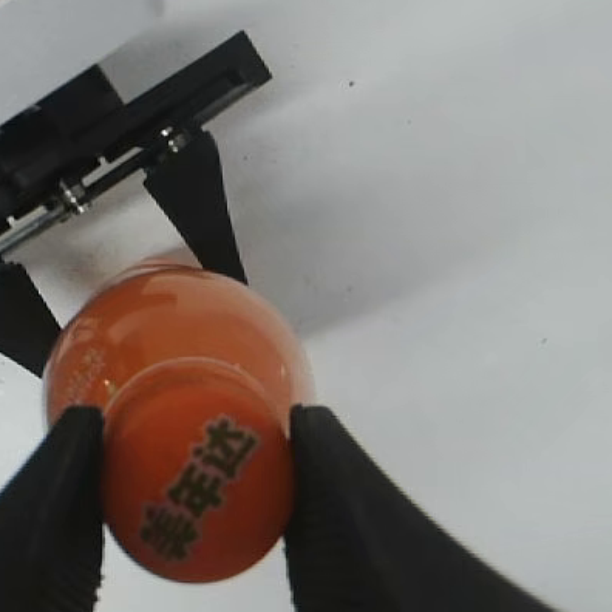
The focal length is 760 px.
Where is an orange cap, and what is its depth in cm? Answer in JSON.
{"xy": [197, 489], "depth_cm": 10.2}
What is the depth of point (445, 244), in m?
0.349
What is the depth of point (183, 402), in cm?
10.4
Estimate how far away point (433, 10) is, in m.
0.343
